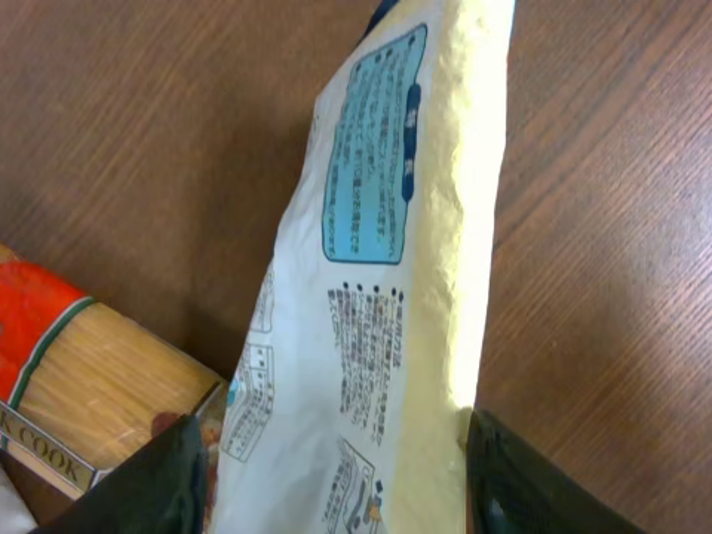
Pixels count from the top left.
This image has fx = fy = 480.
pixel (435, 370) depth from viewpoint (centimetres)	9.6
lens-to-pixel (276, 214) distance (centimetres)	23.4
viewer distance to pixel (702, 386) (centimetres)	20.9
pixel (200, 395) depth beyond pixel (358, 386) (centimetres)	9.8
